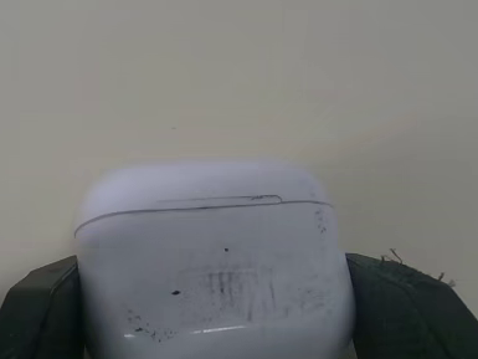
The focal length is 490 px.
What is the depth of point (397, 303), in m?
0.076
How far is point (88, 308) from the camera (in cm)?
8.6
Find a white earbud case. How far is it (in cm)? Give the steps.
Position in the image: (210, 272)
Edges: (82, 287), (345, 258)
Apparent size = √((345 − 82)² + (287 − 258)²) = 265 px
Physical size ≈ 4.9 cm
Depth = focal length × physical size / apparent size = 490 × 4.9 / 265 = 9.1 cm
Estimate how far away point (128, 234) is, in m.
0.087
